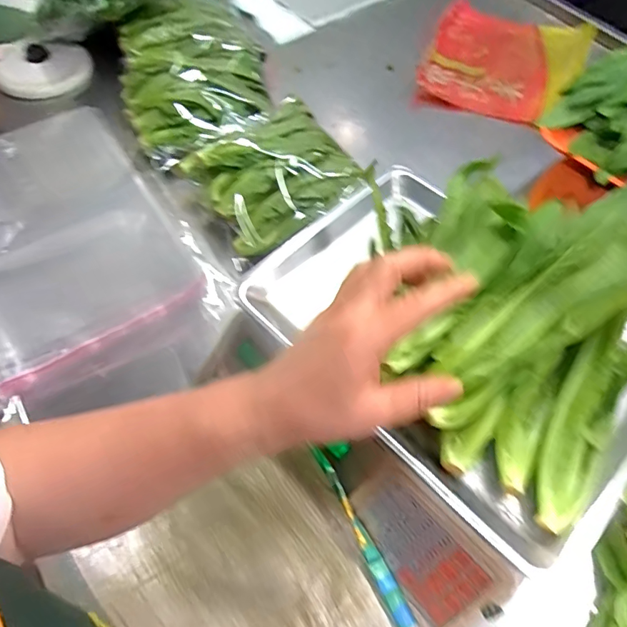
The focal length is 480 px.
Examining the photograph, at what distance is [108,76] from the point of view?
0.740 metres

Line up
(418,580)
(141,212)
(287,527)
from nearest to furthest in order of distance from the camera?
(418,580) < (287,527) < (141,212)

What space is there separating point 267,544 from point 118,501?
0.182 metres

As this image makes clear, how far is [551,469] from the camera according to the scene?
0.345 metres

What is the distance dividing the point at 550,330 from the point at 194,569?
1.171 feet

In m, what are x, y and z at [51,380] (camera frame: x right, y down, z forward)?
(-0.276, 0.071, 0.510)

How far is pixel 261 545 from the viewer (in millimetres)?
432

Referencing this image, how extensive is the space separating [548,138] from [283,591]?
0.548 metres

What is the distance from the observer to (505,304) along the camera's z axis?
35.9cm

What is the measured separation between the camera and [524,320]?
1.163 feet

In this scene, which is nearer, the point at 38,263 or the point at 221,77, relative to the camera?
the point at 38,263

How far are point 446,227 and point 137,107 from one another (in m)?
0.488

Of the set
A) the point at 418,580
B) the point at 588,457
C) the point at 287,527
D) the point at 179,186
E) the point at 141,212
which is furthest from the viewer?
the point at 179,186

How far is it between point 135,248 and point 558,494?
0.526m

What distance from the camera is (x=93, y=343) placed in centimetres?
53.4

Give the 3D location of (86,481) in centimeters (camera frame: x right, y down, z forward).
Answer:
(-13.8, 10.3, 29.6)

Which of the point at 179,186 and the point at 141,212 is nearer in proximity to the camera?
the point at 141,212

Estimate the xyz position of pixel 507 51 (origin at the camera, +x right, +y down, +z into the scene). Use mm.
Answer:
(342, -463, 838)

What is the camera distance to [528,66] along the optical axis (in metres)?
0.837

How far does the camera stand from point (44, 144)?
743mm

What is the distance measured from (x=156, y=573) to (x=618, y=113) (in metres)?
0.652

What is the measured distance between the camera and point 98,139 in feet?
2.456

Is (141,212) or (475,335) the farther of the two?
(141,212)
